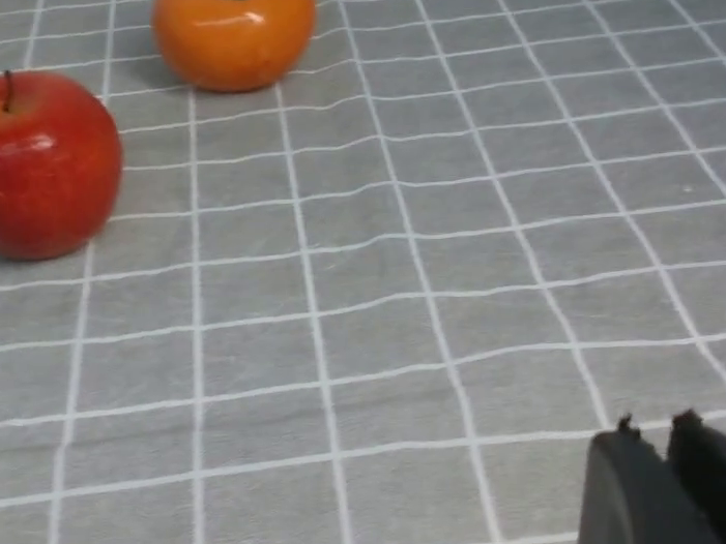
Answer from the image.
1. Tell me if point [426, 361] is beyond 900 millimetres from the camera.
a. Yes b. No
b
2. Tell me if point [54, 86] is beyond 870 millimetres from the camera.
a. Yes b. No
b
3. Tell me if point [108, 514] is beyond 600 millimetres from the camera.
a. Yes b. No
b
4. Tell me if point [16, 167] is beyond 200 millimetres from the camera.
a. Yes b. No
a
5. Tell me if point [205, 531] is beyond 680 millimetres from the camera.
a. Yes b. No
b
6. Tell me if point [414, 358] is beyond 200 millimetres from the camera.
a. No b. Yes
b
